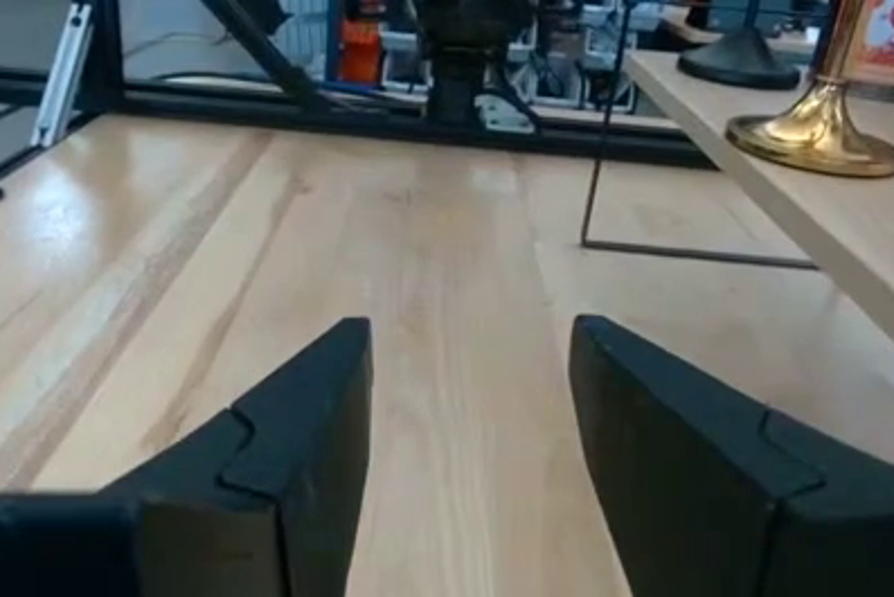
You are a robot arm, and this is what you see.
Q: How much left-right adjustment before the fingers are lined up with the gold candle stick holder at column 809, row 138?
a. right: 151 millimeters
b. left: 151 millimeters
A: a
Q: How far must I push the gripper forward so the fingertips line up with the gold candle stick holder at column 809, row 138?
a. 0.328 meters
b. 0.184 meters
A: b
